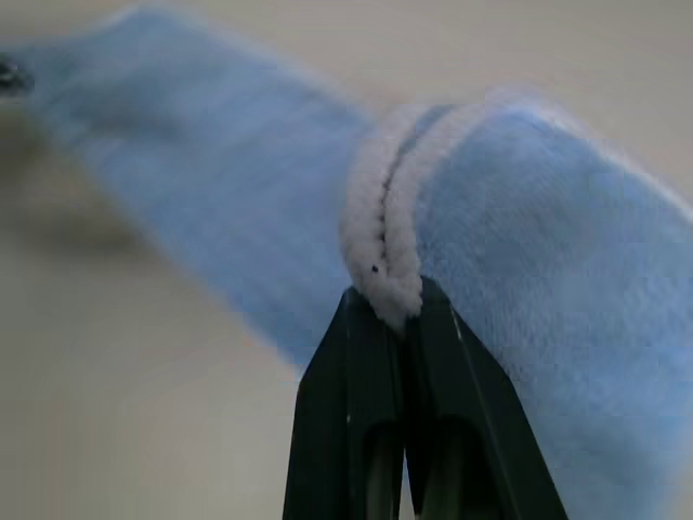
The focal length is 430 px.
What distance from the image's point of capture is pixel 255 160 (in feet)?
0.718

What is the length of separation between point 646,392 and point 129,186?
0.220 m

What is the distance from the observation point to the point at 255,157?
220mm

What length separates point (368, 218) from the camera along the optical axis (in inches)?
3.08

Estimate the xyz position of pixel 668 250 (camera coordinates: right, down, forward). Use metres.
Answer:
(0.082, -0.002, 0.106)

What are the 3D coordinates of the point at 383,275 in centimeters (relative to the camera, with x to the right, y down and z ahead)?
(0.7, 0.3, 7.4)

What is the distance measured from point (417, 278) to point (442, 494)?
3.4 cm

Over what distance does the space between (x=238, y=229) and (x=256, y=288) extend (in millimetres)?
35

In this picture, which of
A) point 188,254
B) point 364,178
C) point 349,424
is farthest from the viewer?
point 188,254

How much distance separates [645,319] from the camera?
104 mm

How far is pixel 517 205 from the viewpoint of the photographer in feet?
0.355

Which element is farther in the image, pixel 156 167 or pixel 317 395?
pixel 156 167

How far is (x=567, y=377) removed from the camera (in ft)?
0.326

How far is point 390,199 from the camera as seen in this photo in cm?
8.1

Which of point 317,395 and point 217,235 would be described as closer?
point 317,395

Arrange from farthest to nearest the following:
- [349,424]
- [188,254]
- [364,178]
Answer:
[188,254], [364,178], [349,424]

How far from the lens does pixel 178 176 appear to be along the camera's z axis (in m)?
0.214

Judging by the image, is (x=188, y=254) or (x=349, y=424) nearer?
(x=349, y=424)

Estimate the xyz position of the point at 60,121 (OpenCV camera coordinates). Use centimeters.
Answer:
(-15.3, -7.5, 23.0)

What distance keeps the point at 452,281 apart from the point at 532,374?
28mm

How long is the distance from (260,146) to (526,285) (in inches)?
6.41

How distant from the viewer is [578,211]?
0.363ft

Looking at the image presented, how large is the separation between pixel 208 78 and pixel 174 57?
3.0cm
